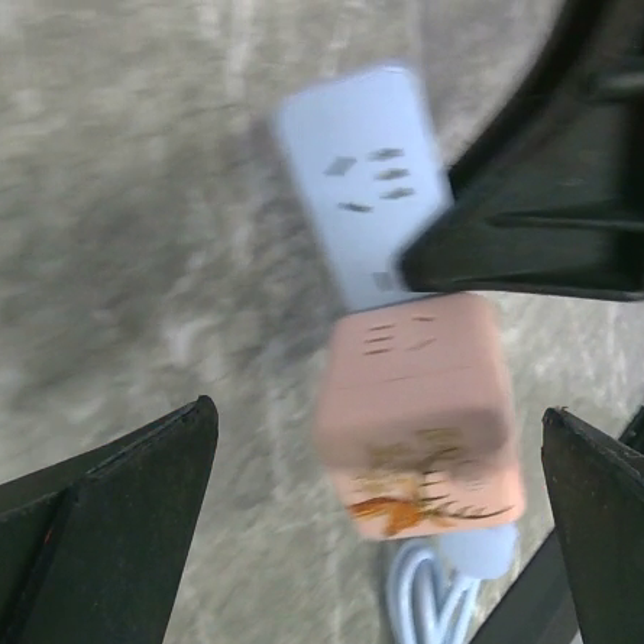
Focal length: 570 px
* **the white plug block at (355, 136) span across:** 4 cm.
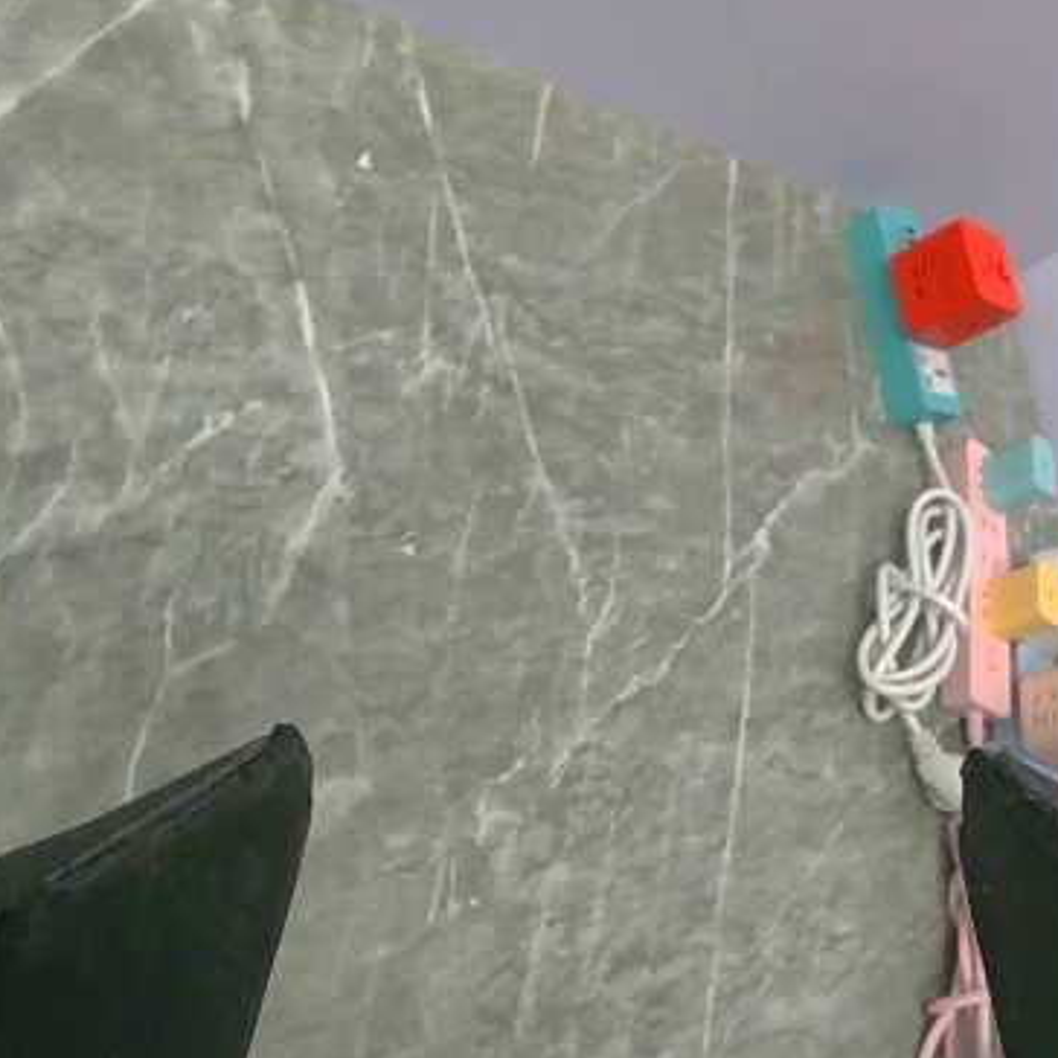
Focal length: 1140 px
* **the red cube socket span across:** 8 cm.
